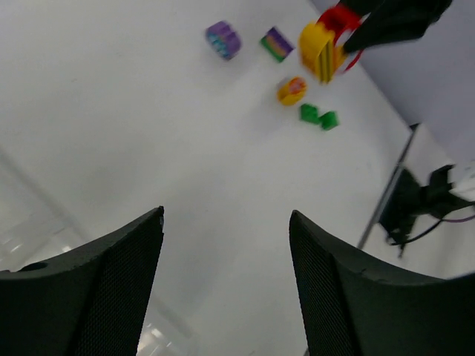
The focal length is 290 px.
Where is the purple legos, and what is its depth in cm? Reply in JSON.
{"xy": [223, 38], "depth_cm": 51.8}
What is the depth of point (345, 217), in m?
0.595
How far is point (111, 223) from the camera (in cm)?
38.7
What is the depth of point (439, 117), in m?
0.779
